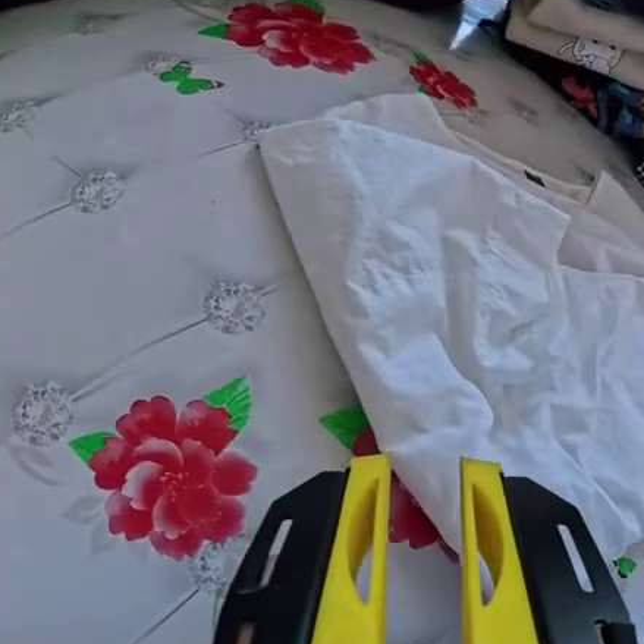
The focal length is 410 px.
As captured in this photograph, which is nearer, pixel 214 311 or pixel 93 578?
pixel 93 578

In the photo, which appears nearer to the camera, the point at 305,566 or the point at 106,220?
the point at 305,566

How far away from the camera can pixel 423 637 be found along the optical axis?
202 mm

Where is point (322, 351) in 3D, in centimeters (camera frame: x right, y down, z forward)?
(0.0, 1.9, 28.2)

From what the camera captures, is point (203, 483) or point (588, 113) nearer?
point (203, 483)

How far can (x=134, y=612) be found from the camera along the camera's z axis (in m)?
0.178

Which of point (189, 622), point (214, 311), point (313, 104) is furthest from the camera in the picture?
point (313, 104)

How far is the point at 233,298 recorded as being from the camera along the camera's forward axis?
28.0 cm

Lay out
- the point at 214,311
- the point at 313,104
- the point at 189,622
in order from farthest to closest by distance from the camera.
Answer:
the point at 313,104
the point at 214,311
the point at 189,622

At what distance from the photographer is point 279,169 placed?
32.9 cm

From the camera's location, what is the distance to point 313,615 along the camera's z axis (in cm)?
6.5

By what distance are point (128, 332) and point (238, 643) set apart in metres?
0.224

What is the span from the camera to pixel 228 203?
313 mm

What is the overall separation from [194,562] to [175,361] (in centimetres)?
11.7

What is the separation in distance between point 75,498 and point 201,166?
0.242 metres

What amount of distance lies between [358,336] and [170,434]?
0.418ft

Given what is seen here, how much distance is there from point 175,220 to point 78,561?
0.720 ft

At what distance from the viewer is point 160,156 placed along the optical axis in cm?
31.6

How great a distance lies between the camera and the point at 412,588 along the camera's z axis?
0.719 feet

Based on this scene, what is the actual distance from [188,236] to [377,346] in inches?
5.97

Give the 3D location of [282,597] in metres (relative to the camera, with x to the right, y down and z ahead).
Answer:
(-0.011, 0.052, 0.069)

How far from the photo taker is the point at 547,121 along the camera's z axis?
560mm

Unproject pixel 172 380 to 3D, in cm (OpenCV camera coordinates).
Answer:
(-9.0, 3.0, 24.7)
